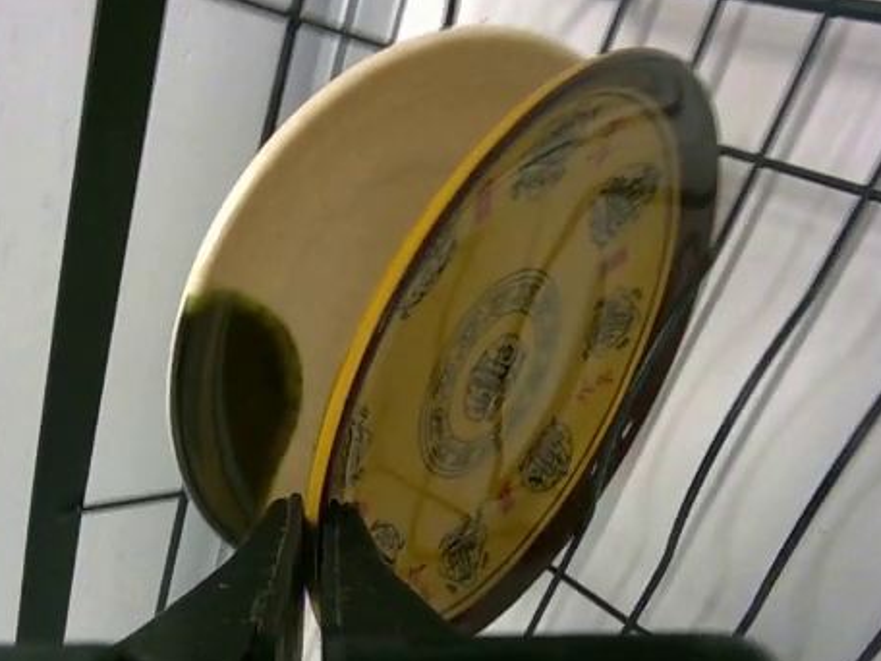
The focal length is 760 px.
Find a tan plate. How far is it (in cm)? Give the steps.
Location: (310, 230)
Opposite edges: (182, 475), (466, 28)
Apparent span = √((466 - 182)² + (475 - 28)²) = 530 px
Physical span ≈ 11.1 cm
Depth = focal length × physical span / apparent span = 760 × 11.1 / 530 = 15.9 cm
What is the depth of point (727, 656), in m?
0.036
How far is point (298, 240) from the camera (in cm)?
15.5
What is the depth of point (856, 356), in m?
0.195
